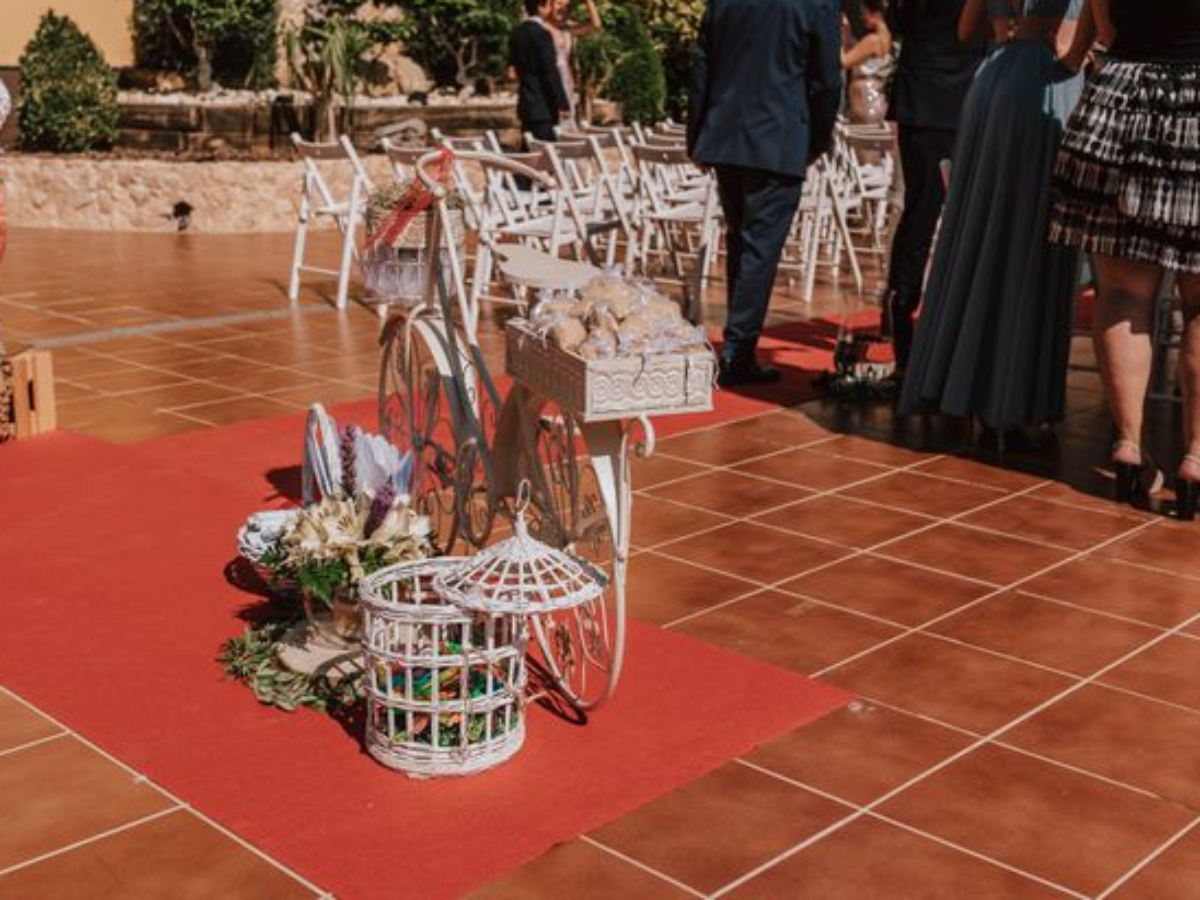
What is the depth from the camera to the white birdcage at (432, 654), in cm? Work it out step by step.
Edges: (439, 556), (439, 778)
Actual size parallel to the image plane ≈ 39.8 cm
Size in the image = 778 - 556 = 222 px
Focal length ≈ 1540 px
Distance from the camera = focal length * actual size / size in the image = 1540 * 39.8 / 222 = 276.1 cm
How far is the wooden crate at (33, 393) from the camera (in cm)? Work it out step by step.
Edges: (30, 347), (37, 436)
Actual size parallel to the image plane ≈ 30.4 cm
Size in the image = sqrt((37 - 30)^2 + (436 - 347)^2) = 89 px
Distance from the camera = focal length * actual size / size in the image = 1540 * 30.4 / 89 = 526.0 cm
